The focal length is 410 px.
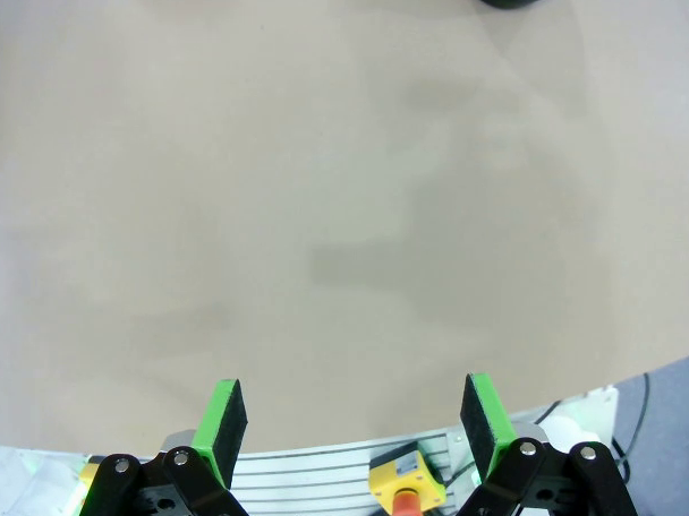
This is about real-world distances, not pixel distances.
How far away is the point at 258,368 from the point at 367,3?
0.284 meters

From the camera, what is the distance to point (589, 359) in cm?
29.8

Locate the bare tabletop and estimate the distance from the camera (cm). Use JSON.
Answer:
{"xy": [325, 215], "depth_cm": 28.1}

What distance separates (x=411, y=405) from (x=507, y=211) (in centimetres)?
17.2

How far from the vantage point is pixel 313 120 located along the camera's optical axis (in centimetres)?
26.3

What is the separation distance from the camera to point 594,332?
11.44 inches

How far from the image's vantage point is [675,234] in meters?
0.262

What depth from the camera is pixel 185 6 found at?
24.4 centimetres

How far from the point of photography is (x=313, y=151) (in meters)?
0.269

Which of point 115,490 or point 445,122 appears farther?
point 445,122

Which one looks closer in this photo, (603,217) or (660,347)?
(603,217)

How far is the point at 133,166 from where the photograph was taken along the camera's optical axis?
0.916 feet

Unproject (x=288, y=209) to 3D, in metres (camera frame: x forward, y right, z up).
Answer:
(0.281, -0.039, 0.033)

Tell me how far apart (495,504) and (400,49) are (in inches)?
10.16

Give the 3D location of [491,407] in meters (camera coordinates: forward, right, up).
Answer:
(0.105, 0.041, -0.042)

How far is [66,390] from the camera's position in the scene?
347 mm

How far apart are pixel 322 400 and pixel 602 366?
244 millimetres

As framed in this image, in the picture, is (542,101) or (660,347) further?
(660,347)
